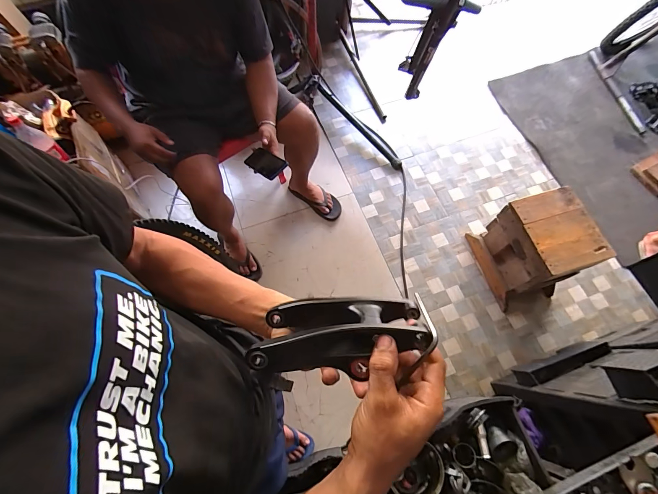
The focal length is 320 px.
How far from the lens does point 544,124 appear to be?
70.29 inches

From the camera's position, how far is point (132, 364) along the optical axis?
0.790 ft

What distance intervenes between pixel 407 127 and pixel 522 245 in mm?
933

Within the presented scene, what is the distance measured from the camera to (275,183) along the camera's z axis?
1741 mm

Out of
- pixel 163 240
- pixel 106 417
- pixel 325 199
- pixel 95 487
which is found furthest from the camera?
pixel 325 199

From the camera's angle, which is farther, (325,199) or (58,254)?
(325,199)

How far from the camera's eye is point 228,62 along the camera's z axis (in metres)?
1.030

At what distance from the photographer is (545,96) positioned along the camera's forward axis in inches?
72.52

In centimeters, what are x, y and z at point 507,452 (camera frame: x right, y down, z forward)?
(32.3, 37.1, 58.7)

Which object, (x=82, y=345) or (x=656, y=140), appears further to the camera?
(x=656, y=140)

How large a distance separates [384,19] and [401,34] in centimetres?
19.7

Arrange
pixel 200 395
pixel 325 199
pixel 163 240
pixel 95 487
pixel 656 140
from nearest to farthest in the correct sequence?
pixel 95 487, pixel 200 395, pixel 163 240, pixel 325 199, pixel 656 140

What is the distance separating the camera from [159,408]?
0.265m

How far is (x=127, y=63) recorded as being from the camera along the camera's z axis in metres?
1.006

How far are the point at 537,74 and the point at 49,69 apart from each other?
2.492 metres

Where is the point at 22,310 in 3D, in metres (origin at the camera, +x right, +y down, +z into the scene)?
(-0.176, 0.036, 0.186)

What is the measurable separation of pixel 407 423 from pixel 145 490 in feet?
0.667

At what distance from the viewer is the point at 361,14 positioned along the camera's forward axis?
240.5 centimetres

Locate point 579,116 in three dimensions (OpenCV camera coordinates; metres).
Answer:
(1.370, -0.710, 1.770)

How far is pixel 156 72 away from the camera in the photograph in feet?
3.375

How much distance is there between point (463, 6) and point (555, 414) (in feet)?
4.521

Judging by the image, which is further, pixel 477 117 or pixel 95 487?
pixel 477 117

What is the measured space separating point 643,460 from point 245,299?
64.8 centimetres
